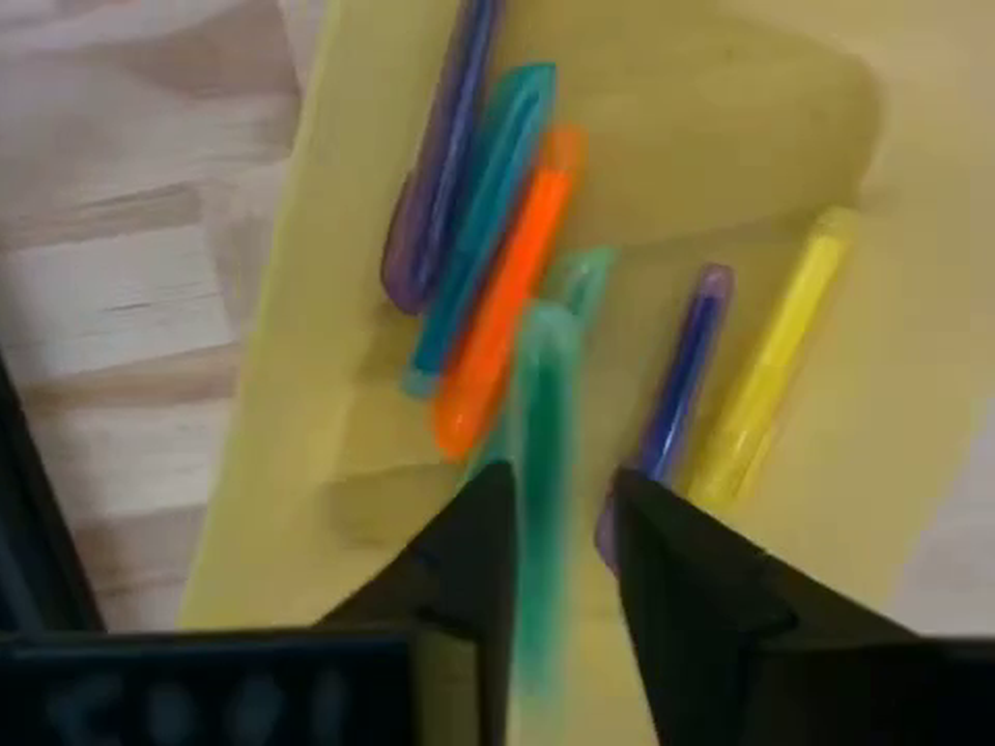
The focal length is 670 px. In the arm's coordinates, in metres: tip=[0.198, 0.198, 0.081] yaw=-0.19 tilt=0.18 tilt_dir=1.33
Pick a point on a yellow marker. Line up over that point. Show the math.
Yellow marker: at (743, 432)
Where the gripper would land: (546, 402)
Offset right in the image ≈ 0.054 m
Offset up in the image ≈ -0.008 m
Image right, in the arm's axes = (cos(yaw), sin(yaw)) = (cos(-0.19), sin(-0.19)) = (0.982, -0.189)
Image up, in the arm's axes = (-sin(yaw), cos(yaw)) = (0.189, 0.982)
Move = offset right * image right + offset up * image up = 0.054 * (0.982, -0.189) + (-0.008) * (0.189, 0.982) = (0.052, -0.018) m
Goal = tip + move = (0.198, 0.198) + (0.052, -0.018) = (0.250, 0.180) m
Length of the move = sqrt(0.052^2 + (-0.018)^2) = 0.055 m
Lined up before the move (within 0.02 m)? 0.055 >= 0.02, so no
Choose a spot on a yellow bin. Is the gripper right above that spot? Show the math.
Yellow bin: at (942, 115)
Where the gripper would land: (546, 402)
Offset right in the image ≈ 0.098 m
Offset up in the image ≈ 0.075 m
Image right, in the arm's axes = (cos(yaw), sin(yaw)) = (cos(-0.19), sin(-0.19)) = (0.982, -0.189)
Image up, in the arm's axes = (-sin(yaw), cos(yaw)) = (0.189, 0.982)
Move = offset right * image right + offset up * image up = 0.098 * (0.982, -0.189) + 0.075 * (0.189, 0.982) = (0.110, 0.055) m
Goal = tip + move = (0.198, 0.198) + (0.110, 0.055) = (0.308, 0.253) m
Length of the move = sqrt(0.110^2 + 0.055^2) = 0.123 m
Lined up (within 0.02 m)? 0.123 >= 0.02, so no
